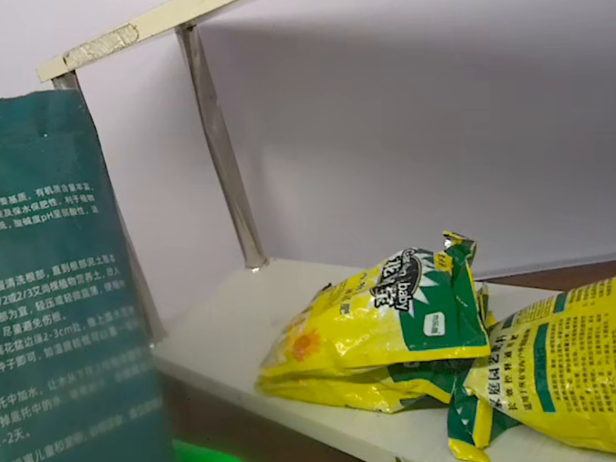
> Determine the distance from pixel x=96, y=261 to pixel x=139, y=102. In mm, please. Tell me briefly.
385 mm or so.
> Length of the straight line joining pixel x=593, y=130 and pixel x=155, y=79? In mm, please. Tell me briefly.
About 413 mm.
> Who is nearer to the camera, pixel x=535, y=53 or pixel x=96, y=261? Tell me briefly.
The closer one is pixel x=96, y=261.
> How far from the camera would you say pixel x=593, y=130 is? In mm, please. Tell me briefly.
Roughly 607 mm from the viewpoint.
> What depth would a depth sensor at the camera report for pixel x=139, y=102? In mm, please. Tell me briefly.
639 mm or so.
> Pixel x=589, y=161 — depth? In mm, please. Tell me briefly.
Depth: 618 mm.
